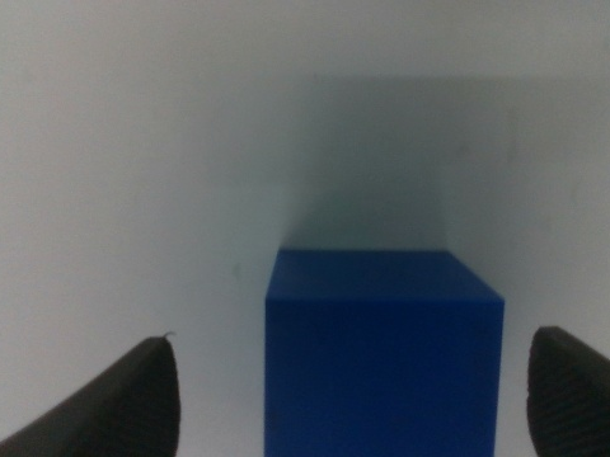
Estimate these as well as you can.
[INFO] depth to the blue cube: 12 cm
